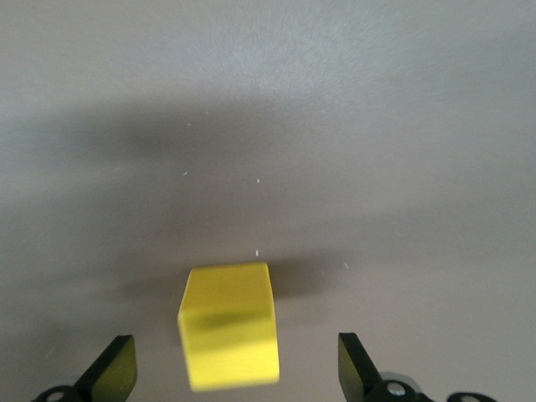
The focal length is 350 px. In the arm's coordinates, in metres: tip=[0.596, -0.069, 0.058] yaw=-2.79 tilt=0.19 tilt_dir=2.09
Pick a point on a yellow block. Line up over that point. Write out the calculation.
Yellow block: at (226, 315)
Where the gripper would land: (238, 315)
Error right in the image ~ -0.006 m
Error up in the image ~ 0.000 m
Image right, in the arm's axes = (cos(yaw), sin(yaw)) = (cos(-2.79), sin(-2.79)) = (-0.939, -0.344)
Image up, in the arm's axes = (-sin(yaw), cos(yaw)) = (0.344, -0.939)
Move = error right * image right + error up * image up = -0.006 * (-0.939, -0.344) + 0.000 * (0.344, -0.939) = (0.006, 0.002) m
Goal = tip + move = (0.596, -0.069) + (0.006, 0.002) = (0.602, -0.067) m
Distance to move = sqrt(0.006**2 + 0.002**2) = 0.006 m
Lined up to begin with (within 0.02 m)? 0.006 < 0.02, so yes
